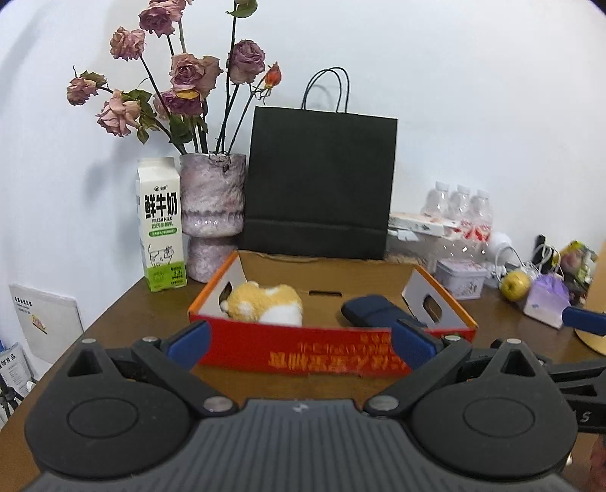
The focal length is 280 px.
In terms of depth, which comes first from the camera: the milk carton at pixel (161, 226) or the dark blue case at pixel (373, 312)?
The dark blue case.
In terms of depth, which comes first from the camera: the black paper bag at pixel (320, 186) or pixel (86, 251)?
The black paper bag at pixel (320, 186).
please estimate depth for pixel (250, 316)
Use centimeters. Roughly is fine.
36 centimeters.
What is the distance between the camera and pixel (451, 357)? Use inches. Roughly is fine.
3 inches.
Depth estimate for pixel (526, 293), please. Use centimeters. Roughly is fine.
45 centimeters.
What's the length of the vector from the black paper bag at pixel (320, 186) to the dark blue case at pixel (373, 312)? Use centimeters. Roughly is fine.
23 centimeters.
